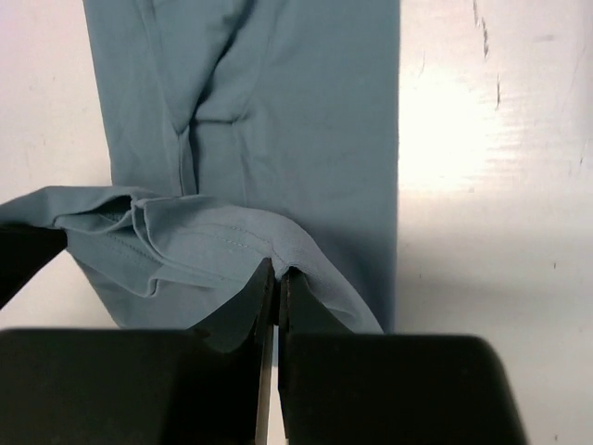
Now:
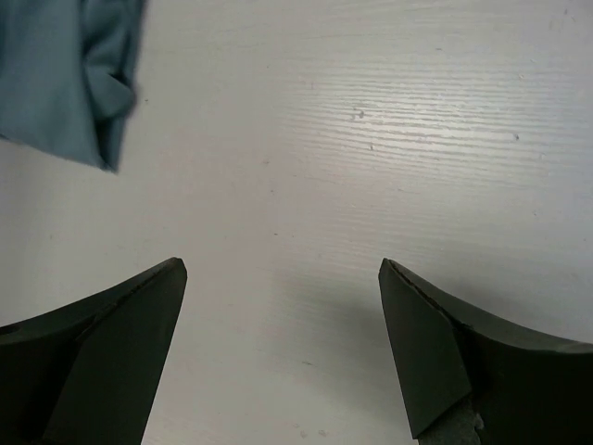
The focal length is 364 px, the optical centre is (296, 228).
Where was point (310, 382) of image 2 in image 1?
out of view
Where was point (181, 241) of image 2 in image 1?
hidden
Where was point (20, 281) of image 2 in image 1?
hidden
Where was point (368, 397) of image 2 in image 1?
out of view
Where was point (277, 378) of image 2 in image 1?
out of view
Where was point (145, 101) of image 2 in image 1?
hidden
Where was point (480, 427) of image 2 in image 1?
on the gripper
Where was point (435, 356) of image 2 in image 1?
on the gripper
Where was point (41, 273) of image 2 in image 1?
hidden
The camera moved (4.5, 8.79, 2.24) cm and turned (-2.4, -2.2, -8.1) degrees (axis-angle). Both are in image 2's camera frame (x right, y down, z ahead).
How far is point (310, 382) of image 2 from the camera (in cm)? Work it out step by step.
Match in image 1: out of view, so can't triangulate
Depth ≈ 26.5 cm
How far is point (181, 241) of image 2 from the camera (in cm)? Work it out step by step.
Match in image 1: hidden, so can't triangulate
Depth ≈ 30.4 cm
